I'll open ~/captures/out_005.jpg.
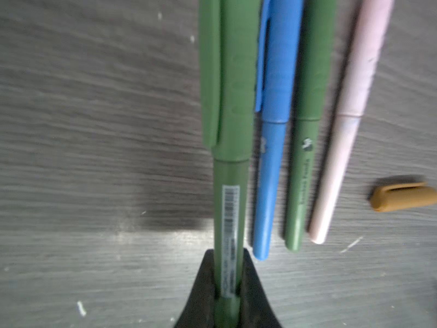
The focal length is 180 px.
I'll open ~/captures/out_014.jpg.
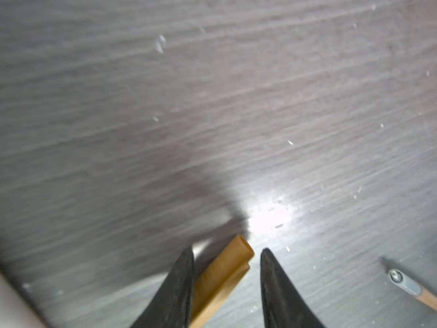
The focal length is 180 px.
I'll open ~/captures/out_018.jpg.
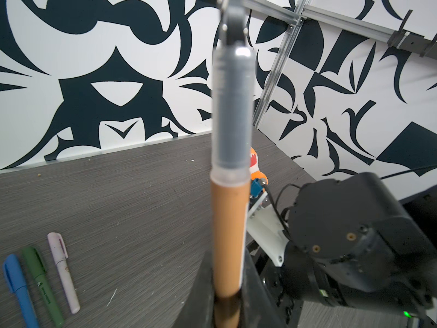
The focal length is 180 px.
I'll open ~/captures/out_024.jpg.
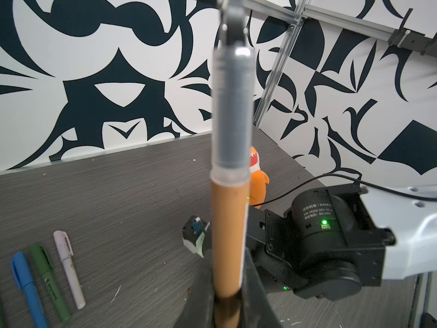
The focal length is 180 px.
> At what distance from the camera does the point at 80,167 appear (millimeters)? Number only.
472
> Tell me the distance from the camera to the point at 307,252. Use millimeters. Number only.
156
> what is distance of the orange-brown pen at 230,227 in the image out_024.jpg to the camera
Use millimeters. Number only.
57
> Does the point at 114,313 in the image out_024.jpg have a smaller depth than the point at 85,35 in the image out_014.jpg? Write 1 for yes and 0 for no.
0
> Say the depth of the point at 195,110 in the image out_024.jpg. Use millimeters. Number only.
667
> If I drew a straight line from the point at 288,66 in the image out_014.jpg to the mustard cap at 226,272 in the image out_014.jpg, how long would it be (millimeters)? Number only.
103
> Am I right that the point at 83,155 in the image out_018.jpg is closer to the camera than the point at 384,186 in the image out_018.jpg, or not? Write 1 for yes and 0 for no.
0
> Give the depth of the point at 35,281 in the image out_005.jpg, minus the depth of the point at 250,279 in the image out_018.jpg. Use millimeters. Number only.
23
